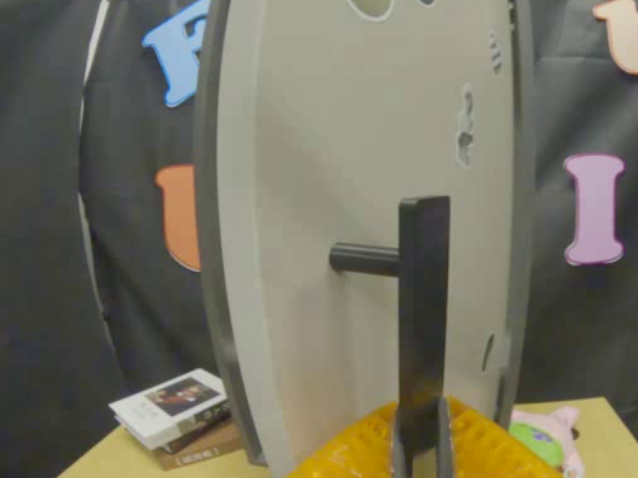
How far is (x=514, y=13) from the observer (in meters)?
0.35

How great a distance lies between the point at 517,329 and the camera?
0.42 meters

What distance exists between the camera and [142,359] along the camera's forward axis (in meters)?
1.13

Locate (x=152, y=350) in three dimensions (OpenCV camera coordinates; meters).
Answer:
(-0.504, 0.359, 1.110)

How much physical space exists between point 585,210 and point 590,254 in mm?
131

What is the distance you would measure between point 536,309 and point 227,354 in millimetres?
783

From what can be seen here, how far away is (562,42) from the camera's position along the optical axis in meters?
0.81

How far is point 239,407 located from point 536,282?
2.527 feet

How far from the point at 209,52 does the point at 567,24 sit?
2.965 ft

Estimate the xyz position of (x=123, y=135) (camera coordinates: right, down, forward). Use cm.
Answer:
(-57.7, -33.2, 106.6)

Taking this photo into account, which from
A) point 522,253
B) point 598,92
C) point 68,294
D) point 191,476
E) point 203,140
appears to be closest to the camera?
point 522,253

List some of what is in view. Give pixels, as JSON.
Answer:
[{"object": "shoe cabinet door", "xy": [353, 162]}]

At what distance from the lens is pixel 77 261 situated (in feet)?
3.43

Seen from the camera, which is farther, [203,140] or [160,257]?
[160,257]

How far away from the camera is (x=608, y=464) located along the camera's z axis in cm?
54.0

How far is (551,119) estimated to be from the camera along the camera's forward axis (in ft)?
2.78

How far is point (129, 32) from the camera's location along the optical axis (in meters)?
1.06

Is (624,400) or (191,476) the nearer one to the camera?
(191,476)
